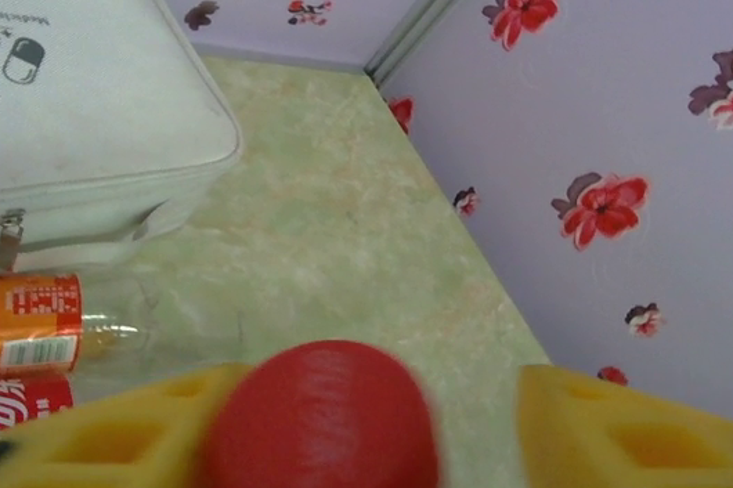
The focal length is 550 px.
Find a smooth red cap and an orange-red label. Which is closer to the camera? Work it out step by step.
Smooth red cap: pixel (324, 436), depth ~ 7.1 cm
Orange-red label: pixel (35, 308), depth ~ 28.0 cm
Depths: 7.1 < 28.0
Closer: smooth red cap
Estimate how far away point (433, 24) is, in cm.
78.1
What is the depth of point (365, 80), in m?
0.775
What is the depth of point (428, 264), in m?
0.605
